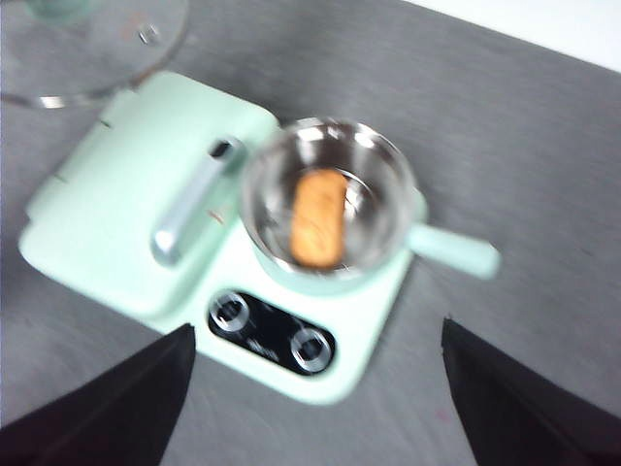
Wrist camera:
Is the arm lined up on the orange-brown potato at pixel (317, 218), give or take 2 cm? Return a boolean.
False
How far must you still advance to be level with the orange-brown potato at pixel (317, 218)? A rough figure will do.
Around 0.25 m forward.
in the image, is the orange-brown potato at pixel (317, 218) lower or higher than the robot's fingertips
The orange-brown potato at pixel (317, 218) is higher in the image.
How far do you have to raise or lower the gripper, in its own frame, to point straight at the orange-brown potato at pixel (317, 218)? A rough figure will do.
Go 0.05 m down.
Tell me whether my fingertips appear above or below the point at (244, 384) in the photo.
In the photo, the fingertips are above the point at (244, 384).
